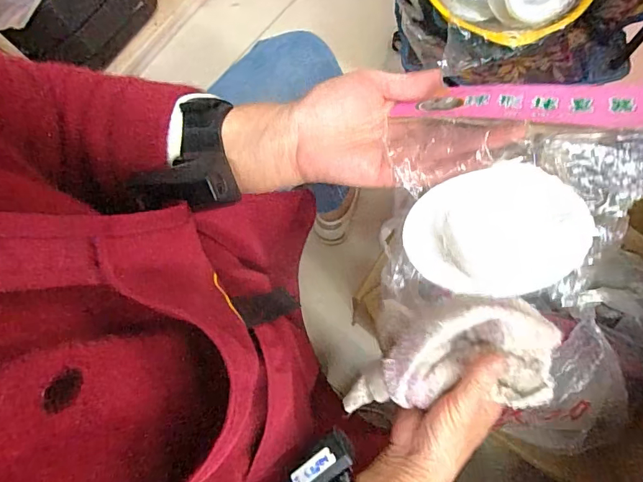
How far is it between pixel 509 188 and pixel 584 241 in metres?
0.066

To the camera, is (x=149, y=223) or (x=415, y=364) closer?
(x=149, y=223)

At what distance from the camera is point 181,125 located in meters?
0.315

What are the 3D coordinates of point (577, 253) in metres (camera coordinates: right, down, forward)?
(0.170, 0.008, 0.288)

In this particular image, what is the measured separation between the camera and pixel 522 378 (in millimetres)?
332

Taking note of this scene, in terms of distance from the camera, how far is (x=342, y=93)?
0.301m

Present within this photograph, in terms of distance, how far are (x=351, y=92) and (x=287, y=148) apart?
0.187ft

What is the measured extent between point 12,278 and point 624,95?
1.079ft

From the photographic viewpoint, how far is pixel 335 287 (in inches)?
35.04

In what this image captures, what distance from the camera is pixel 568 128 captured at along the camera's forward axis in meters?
0.252

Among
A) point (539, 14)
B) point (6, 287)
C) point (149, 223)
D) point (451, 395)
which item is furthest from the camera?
point (539, 14)

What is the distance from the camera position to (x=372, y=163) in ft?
0.949

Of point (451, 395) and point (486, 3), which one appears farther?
point (486, 3)

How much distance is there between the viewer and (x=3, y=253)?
0.170 m

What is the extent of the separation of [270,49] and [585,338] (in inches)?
18.93

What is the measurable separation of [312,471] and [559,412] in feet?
1.091

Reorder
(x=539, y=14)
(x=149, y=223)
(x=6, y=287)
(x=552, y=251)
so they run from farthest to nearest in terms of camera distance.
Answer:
(x=539, y=14)
(x=552, y=251)
(x=149, y=223)
(x=6, y=287)

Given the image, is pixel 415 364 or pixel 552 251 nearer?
pixel 552 251

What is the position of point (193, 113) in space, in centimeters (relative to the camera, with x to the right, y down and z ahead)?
(-8.7, -8.7, 31.4)

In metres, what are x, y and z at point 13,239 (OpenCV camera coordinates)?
(-0.113, -0.001, 0.173)

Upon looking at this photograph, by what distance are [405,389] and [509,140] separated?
8.08 inches

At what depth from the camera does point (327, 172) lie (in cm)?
29.6

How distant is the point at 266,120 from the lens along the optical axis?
31.0 cm
